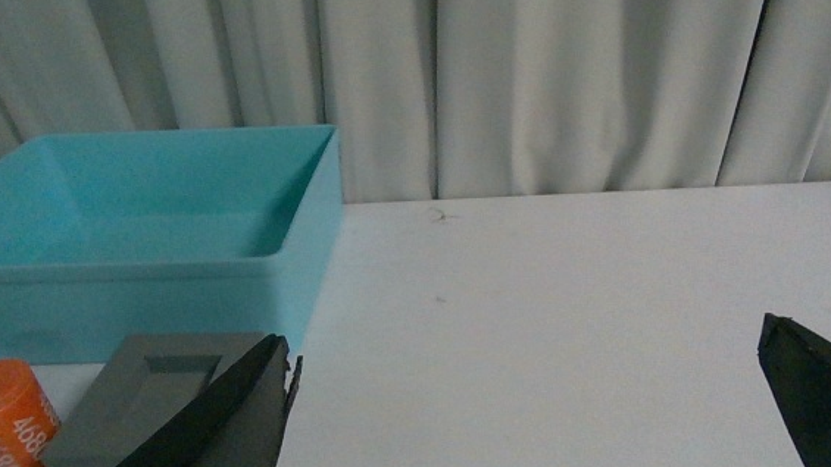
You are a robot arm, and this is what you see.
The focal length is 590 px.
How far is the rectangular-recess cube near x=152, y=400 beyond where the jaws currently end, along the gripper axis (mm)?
~164 mm
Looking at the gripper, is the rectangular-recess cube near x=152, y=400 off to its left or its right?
Left
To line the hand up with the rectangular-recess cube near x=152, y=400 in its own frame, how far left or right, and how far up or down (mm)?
Left by 187 mm; down by 201 mm
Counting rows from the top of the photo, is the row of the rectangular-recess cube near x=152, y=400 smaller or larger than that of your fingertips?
Larger
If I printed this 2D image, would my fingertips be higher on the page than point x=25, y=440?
Yes
